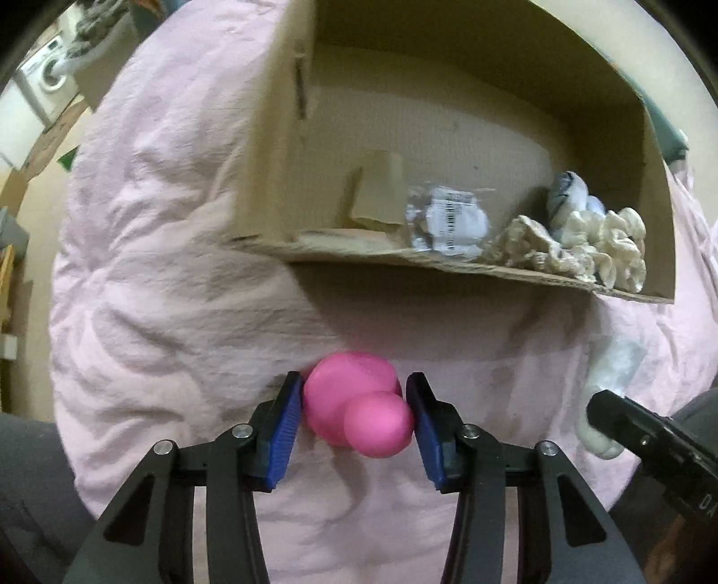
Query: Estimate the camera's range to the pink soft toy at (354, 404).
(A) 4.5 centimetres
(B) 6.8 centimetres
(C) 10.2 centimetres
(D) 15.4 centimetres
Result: C
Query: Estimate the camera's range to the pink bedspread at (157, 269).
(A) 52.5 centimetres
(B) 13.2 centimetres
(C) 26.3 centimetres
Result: B
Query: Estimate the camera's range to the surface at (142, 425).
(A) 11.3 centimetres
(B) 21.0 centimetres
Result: A
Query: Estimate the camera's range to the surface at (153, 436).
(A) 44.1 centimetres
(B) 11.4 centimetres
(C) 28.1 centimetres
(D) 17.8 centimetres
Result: B
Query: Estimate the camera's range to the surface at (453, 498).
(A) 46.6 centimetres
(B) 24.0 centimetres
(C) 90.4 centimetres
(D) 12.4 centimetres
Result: D
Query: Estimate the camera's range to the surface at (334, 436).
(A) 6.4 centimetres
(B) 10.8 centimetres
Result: B
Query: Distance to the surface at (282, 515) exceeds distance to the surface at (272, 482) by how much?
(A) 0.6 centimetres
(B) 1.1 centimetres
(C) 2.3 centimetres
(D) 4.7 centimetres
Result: D
